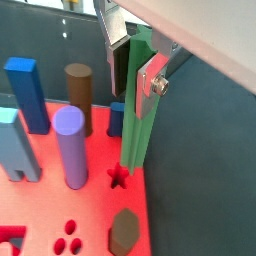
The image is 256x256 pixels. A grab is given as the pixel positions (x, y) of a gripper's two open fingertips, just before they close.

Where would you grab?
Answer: [[48, 147], [93, 136]]

